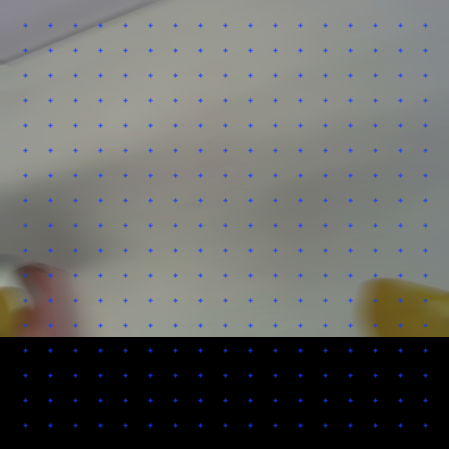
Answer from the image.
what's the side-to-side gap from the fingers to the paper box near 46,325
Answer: The left/right gap between the gripper fingers and the paper box near 46,325 measures 11.4cm to the left.
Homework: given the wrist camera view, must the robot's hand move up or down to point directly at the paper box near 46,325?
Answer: In the wrist camera frame, the gripper points at the paper box near 46,325 by going down.
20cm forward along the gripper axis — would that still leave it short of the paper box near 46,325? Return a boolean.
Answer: false
